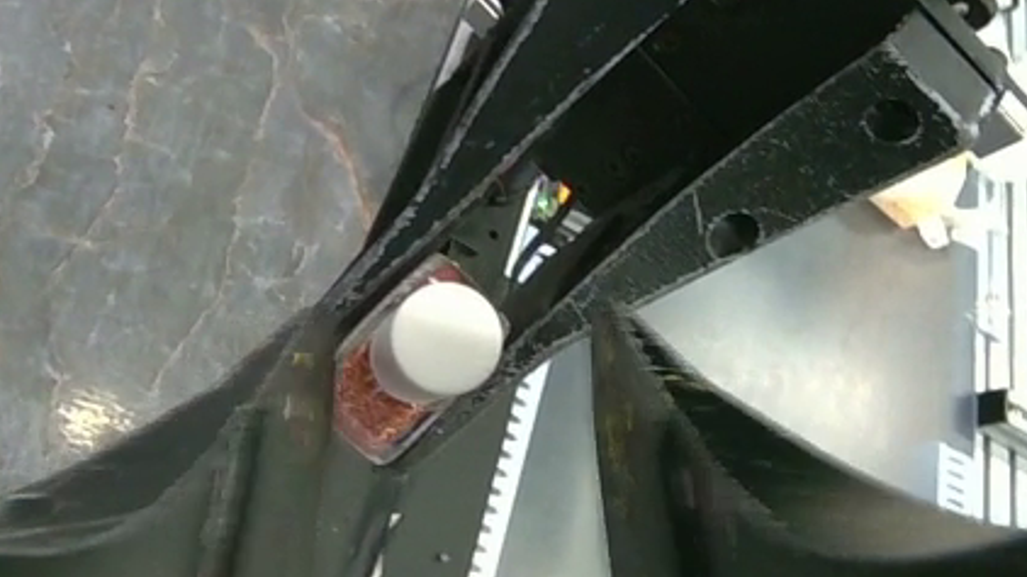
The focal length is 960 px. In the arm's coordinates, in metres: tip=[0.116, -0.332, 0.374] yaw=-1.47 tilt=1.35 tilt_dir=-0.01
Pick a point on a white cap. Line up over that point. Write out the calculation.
White cap: at (436, 349)
Going straight down, the gripper lands at: (132, 539)
Offset right in the picture ≈ -0.011 m (as if seen from straight overhead; perspective puts the point's pixel right of the landing spot)
Offset up in the picture ≈ -0.010 m (as if seen from straight overhead; perspective puts the point's pixel above the landing spot)
Picture right, in the arm's axes = (cos(yaw), sin(yaw)) = (cos(-1.47), sin(-1.47)) = (0.101, -0.995)
Picture up, in the arm's axes = (-sin(yaw), cos(yaw)) = (0.995, 0.101)
Move = offset right * picture right + offset up * picture up = -0.011 * (0.101, -0.995) + (-0.010) * (0.995, 0.101) = (-0.011, 0.010) m
New position = tip + move = (0.116, -0.332) + (-0.011, 0.010) = (0.105, -0.322) m
Length of the move = sqrt((-0.011)^2 + 0.010^2) = 0.015 m
Lined up to begin with (within 0.02 m)? 0.015 < 0.02, so yes
